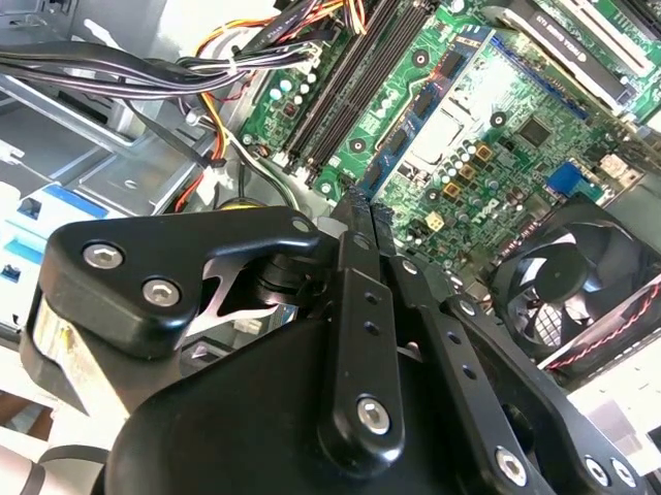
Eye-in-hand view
Which is the more distant of the point at 79,366 and the point at 135,77?
Answer:
The point at 135,77, it's more distant.
Kindly provide the distance between the fan located at 557,289 and the point at 608,77. Answer 'absent' if you can't see it.
Answer:
That's roughly 124 mm.
